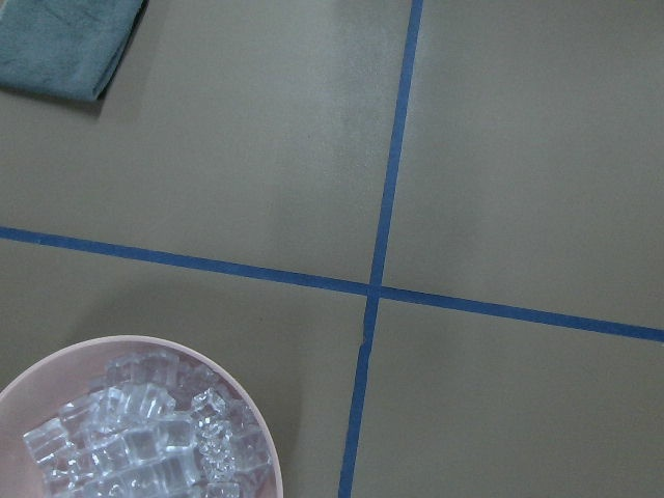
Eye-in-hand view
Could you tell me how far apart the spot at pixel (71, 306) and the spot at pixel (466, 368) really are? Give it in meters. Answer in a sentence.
From the spot at pixel (71, 306) to the spot at pixel (466, 368) it is 0.333 metres.
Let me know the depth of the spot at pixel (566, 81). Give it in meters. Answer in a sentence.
Looking through the camera, the spot at pixel (566, 81) is about 0.435 metres away.
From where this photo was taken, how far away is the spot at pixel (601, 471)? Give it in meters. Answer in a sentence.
The camera sees the spot at pixel (601, 471) at a depth of 0.381 metres.
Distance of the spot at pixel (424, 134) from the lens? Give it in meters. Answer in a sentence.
The depth of the spot at pixel (424, 134) is 0.427 metres.
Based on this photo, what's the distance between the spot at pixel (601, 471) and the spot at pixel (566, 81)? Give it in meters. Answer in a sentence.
Between the spot at pixel (601, 471) and the spot at pixel (566, 81), the distance is 0.334 metres.
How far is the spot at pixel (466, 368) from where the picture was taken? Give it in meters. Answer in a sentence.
In camera coordinates, the spot at pixel (466, 368) has a depth of 0.394 metres.
